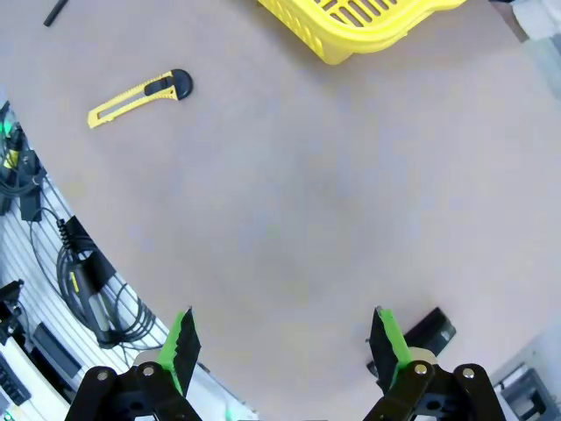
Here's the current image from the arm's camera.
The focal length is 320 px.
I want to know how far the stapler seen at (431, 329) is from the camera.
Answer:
33 centimetres
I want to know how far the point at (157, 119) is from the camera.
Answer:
34 centimetres
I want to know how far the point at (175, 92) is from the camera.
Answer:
32 centimetres
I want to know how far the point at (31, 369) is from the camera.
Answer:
54 centimetres
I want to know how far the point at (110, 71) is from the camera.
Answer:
33 centimetres
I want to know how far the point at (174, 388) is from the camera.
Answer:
8 centimetres
